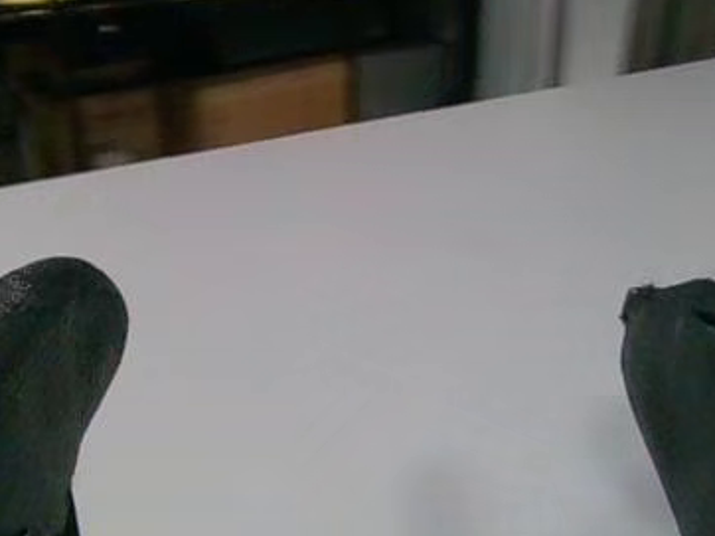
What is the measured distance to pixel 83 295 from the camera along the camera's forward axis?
89 mm

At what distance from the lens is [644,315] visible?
0.094 metres

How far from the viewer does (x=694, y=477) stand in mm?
89

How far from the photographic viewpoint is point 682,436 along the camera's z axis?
8.9 centimetres

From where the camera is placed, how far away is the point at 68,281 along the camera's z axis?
0.287 feet

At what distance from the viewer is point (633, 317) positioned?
9.9cm

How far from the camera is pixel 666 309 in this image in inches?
3.53
